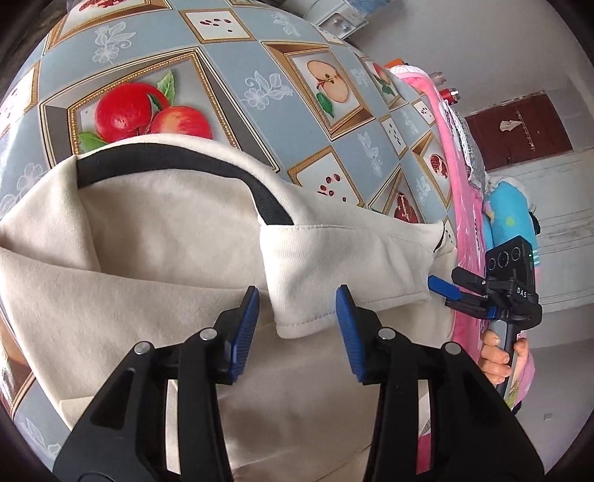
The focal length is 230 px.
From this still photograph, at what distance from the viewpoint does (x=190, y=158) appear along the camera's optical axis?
0.313 ft

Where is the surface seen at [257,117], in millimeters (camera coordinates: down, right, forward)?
(-90, -31, 155)

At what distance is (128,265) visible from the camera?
0.082 meters

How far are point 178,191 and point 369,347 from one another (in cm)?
11.4

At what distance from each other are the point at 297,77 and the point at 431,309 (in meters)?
0.316

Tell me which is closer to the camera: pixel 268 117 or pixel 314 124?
pixel 268 117

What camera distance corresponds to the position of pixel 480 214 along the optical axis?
0.847 meters

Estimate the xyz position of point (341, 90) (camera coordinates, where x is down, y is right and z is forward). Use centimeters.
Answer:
(-18.1, 5.4, 23.8)

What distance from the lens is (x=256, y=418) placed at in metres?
0.102

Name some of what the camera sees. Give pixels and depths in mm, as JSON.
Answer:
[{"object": "cream garment", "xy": [148, 260], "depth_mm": 91}, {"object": "fruit-patterned oilcloth table", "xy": [230, 63], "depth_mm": 144}, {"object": "black neckband", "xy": [156, 157], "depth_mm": 89}]

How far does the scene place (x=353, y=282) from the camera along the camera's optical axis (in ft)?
0.449

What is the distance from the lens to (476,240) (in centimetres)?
61.6

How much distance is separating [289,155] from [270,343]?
0.133 meters

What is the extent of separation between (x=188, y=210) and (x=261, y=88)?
124 mm

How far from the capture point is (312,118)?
0.192 m

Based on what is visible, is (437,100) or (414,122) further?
(437,100)

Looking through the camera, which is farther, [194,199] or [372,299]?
[372,299]

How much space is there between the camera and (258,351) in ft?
0.382
